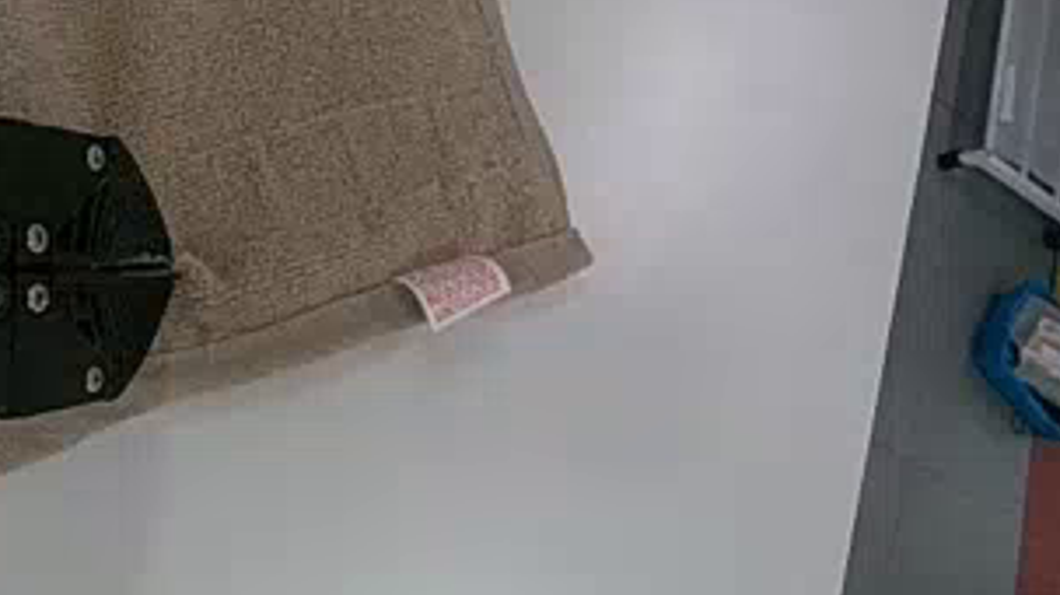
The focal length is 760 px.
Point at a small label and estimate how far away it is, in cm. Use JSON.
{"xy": [456, 288], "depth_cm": 23.7}
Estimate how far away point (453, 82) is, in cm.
25.6
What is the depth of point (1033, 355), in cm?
153.3
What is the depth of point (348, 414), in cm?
23.0
